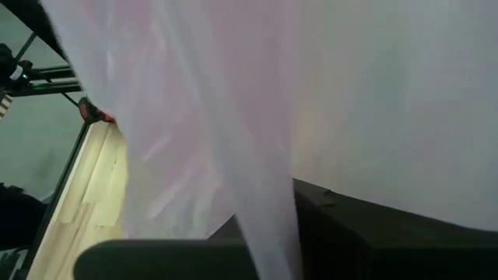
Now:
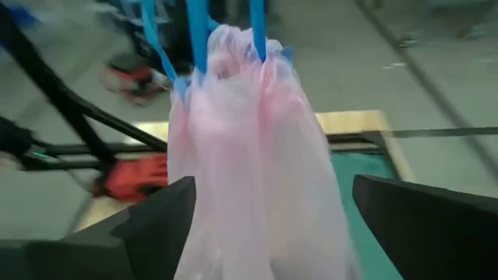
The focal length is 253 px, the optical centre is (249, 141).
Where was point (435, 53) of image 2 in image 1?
out of view
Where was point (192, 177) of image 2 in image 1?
on the gripper
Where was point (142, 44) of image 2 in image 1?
out of view
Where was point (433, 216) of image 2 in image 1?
on the gripper
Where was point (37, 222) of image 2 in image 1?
[62, 148]
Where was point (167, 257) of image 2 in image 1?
on the gripper
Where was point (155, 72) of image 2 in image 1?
out of view
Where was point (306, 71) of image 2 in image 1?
out of view
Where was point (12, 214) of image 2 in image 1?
[38, 141]
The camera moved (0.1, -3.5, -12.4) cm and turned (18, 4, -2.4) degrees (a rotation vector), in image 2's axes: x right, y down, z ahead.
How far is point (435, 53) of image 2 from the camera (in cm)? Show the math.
Same point in image 1: out of view, so can't triangulate
Depth ~ 233.2 cm
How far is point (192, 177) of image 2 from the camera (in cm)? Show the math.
Same point in image 1: it moves with the camera, so can't triangulate
Depth ~ 10.6 cm
